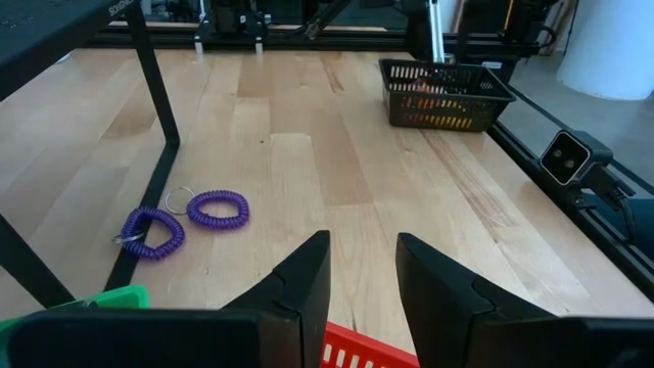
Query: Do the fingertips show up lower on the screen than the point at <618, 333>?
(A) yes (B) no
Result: (B)
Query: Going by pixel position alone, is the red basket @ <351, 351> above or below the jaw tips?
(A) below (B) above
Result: (A)
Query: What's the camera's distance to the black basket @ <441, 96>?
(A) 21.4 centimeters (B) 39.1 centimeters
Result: (B)
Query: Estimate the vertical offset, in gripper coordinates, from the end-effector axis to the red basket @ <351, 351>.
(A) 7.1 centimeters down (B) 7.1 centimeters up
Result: (A)
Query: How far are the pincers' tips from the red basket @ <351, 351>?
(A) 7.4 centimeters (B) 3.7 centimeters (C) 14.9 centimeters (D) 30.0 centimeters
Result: (A)
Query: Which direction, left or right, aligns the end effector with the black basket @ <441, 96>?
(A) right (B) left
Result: (A)
